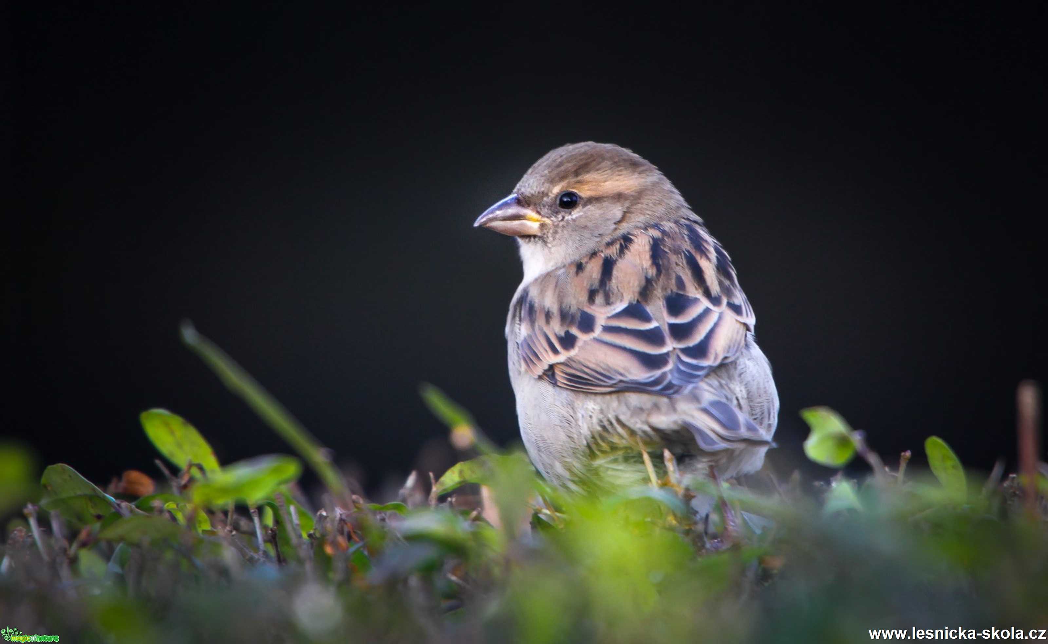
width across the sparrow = 5.7 centimeters
